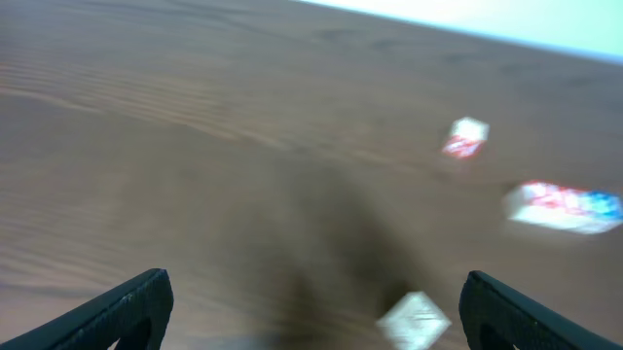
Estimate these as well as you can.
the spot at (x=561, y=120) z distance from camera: 17.0in
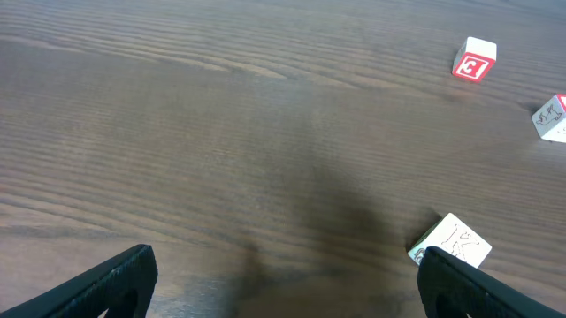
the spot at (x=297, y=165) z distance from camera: 9.3in
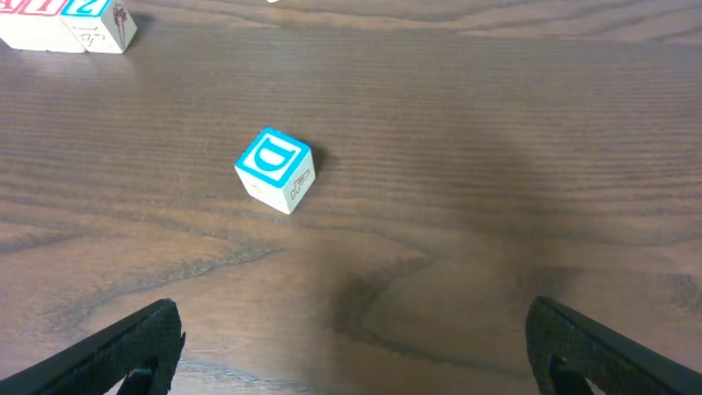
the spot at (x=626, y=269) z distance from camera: 7.1in
